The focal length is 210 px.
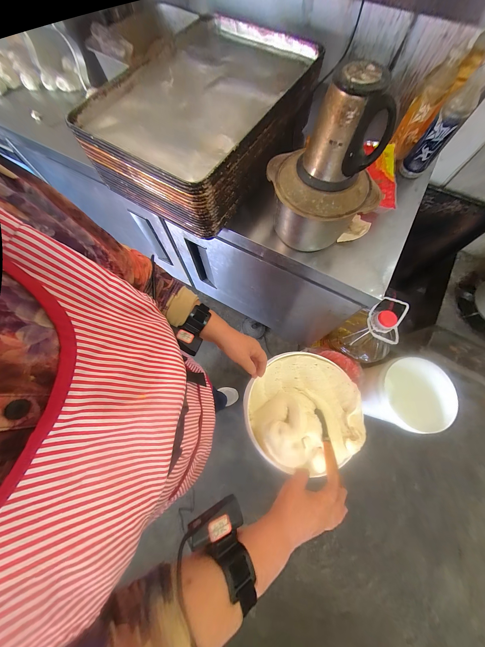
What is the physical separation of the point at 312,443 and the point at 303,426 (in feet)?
0.141

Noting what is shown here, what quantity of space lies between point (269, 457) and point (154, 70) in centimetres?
104.5

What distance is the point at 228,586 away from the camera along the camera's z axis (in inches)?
9.36

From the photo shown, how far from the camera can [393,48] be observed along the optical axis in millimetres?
725

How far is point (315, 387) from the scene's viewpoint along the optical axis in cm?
57.6

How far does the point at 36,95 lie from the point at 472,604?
2.730 meters

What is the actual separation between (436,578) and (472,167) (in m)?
1.808

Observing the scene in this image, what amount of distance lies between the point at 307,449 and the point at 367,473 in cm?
86.1

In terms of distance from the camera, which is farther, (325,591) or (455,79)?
(325,591)

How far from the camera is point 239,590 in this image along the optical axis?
236 millimetres

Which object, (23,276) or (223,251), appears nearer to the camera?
(23,276)

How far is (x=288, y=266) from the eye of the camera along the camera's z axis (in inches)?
24.17

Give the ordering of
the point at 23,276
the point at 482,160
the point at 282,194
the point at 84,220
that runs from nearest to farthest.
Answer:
1. the point at 23,276
2. the point at 84,220
3. the point at 282,194
4. the point at 482,160

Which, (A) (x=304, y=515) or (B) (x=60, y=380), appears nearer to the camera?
(B) (x=60, y=380)

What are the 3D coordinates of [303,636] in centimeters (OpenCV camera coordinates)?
(26.8, 137.7, 92.2)

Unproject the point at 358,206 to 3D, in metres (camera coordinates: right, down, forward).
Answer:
(0.242, -0.243, 0.435)

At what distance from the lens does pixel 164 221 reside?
0.750 metres

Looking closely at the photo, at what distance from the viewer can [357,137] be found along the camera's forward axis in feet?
1.174

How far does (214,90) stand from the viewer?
615 millimetres

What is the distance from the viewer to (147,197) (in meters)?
0.544

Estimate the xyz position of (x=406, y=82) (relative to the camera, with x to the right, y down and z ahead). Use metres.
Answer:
(0.609, -0.894, 0.778)

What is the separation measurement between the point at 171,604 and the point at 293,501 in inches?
6.83

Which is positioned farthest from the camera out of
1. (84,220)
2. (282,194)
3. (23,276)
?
(282,194)
